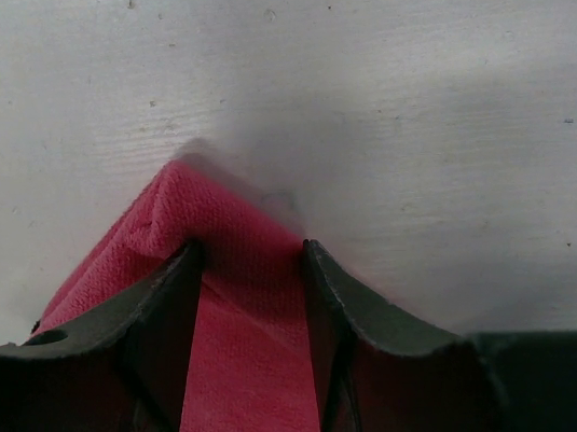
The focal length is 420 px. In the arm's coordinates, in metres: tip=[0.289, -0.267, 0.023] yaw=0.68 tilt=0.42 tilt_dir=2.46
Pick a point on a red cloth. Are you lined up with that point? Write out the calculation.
Red cloth: at (250, 382)
Spot straight below the gripper: (252, 246)
Error right in the image ~ -0.001 m
Error up in the image ~ -0.069 m
Image right, in the arm's axes = (cos(yaw), sin(yaw)) = (cos(0.68), sin(0.68)) = (0.778, 0.629)
Image up, in the arm's axes = (-sin(yaw), cos(yaw)) = (-0.629, 0.778)
Move = error right * image right + error up * image up = -0.001 * (0.778, 0.629) + (-0.069) * (-0.629, 0.778) = (0.043, -0.054) m
Goal = tip + move = (0.289, -0.267) + (0.043, -0.054) = (0.332, -0.321) m
Distance to move = sqrt(0.043**2 + (-0.054)**2) = 0.069 m
Lined up (within 0.02 m)? 0.069 >= 0.02, so no
